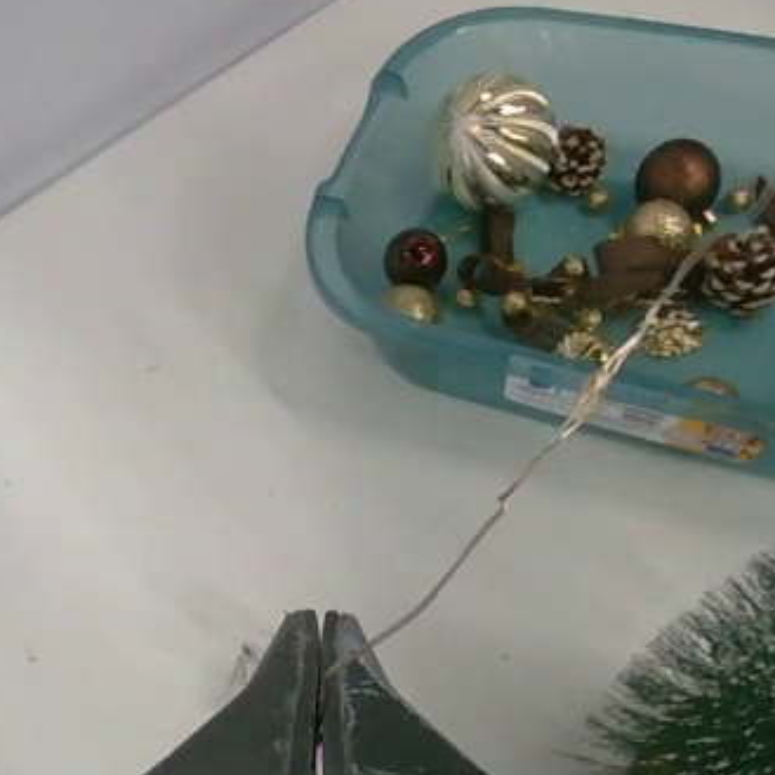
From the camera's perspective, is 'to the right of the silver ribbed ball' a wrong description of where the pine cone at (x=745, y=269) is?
No
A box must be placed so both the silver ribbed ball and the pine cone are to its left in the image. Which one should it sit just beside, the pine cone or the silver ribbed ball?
The pine cone
